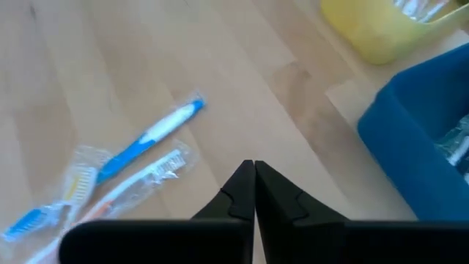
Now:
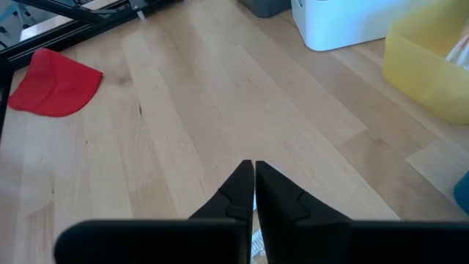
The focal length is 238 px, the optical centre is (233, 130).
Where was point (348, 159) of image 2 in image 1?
[272, 89]
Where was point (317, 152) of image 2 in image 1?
[243, 80]
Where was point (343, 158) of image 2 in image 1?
[268, 88]
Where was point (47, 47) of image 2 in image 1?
out of view
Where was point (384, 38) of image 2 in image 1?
out of view
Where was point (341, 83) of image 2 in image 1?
[278, 10]
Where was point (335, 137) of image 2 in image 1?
[263, 66]
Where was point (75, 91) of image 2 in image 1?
out of view
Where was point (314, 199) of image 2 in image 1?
on the gripper
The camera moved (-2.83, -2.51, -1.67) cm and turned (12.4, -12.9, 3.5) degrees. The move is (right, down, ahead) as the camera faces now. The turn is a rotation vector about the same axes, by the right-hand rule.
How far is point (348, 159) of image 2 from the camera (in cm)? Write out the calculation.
Match in image 1: (272, 89)
Lens distortion: small
Without the rotation = (272, 89) rotated by (-12.4, 12.9, -3.5) degrees = (328, 136)
Shift in y = 136 - 159 = -23 px
Pixels from centre = 136 - 130 = 6 px
Depth = (focal length * move down - pixels from centre * move ahead) / shift = (238 * (-2.51) - 6 * (-1.67)) / (-23) = (-597.38 - (-10.02)) / (-23) = -587.36 / (-23) = 25.5 cm
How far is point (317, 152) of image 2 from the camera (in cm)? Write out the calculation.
Match in image 1: (243, 80)
Lens distortion: small
Without the rotation = (243, 80) rotated by (-12.4, 12.9, -3.5) degrees = (296, 129)
Shift in y = 129 - 152 = -23 px
Pixels from centre = 129 - 130 = -1 px
Depth = (focal length * move down - pixels from centre * move ahead) / shift = (238 * (-2.51) - (-1) * (-1.67)) / (-23) = (-597.38 - 1.67) / (-23) = -599.05 / (-23) = 26.0 cm
